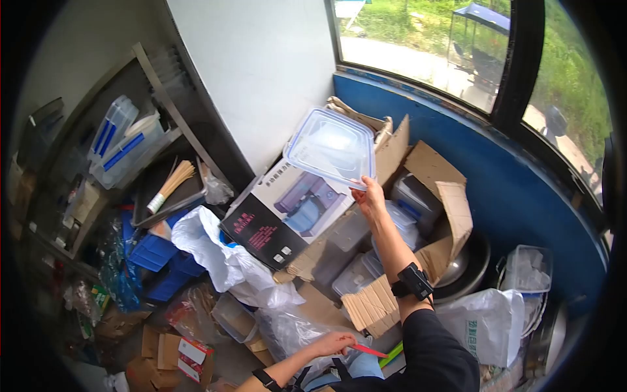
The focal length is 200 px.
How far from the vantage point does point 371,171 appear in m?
0.544

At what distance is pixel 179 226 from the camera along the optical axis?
26.72 inches

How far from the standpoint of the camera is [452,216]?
0.607 metres

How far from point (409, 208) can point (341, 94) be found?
0.790 m

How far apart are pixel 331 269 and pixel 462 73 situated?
2157 millimetres

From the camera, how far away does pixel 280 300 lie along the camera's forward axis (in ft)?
2.908

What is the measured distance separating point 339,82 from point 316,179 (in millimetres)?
743

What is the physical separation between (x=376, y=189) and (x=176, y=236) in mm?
762

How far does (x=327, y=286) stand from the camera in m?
1.094

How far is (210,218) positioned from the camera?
2.215ft

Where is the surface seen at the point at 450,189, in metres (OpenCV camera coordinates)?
(0.576, 0.021, 0.693)

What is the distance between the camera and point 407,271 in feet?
0.984

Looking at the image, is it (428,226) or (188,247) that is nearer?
(188,247)

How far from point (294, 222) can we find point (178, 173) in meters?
0.587

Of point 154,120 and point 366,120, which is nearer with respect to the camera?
point 154,120

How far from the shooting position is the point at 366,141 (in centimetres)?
69.7

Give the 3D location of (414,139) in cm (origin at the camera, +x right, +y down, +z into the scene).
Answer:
(52.0, -23.1, 91.5)

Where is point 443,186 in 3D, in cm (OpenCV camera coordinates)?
(53.5, 0.9, 69.6)

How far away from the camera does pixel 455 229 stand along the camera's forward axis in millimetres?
578

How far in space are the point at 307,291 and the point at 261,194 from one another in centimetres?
70.3
